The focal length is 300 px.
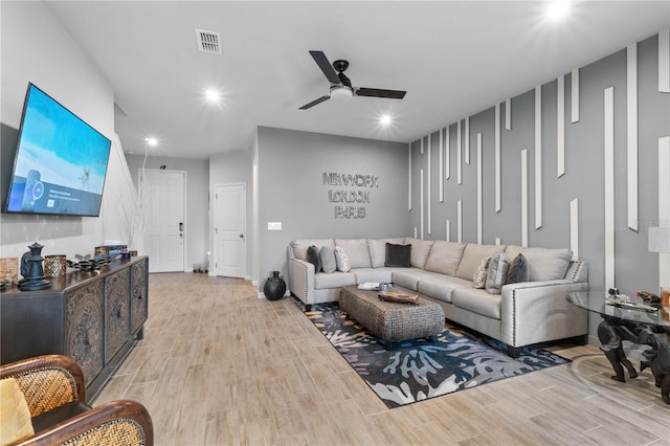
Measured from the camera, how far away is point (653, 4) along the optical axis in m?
2.18

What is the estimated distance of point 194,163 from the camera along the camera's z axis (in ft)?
23.8

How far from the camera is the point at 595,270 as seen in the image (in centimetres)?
290

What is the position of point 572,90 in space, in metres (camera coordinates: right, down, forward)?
(2.47, -1.38, 3.11)

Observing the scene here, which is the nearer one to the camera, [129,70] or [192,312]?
[129,70]

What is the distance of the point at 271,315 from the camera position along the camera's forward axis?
389 centimetres

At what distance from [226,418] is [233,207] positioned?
17.1 ft

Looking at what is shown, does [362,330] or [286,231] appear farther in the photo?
[286,231]

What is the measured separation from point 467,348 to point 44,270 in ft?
11.0

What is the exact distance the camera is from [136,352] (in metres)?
2.77

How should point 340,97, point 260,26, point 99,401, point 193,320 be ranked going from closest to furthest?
1. point 99,401
2. point 260,26
3. point 340,97
4. point 193,320

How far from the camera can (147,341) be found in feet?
9.86

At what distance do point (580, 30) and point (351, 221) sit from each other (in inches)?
149

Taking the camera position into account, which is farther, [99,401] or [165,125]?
[165,125]

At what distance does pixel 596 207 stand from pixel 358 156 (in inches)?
138

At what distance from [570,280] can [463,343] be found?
1.22 m

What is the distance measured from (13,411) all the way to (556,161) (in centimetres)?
430

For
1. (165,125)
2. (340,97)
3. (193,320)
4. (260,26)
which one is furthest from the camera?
(165,125)

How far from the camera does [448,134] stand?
487cm

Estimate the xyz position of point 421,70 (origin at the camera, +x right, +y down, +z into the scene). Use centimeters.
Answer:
(90, -158, 310)

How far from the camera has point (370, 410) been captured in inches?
74.8

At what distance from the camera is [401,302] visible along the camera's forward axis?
2.97 m

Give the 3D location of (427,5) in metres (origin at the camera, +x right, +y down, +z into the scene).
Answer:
(0.68, -1.58, 2.17)
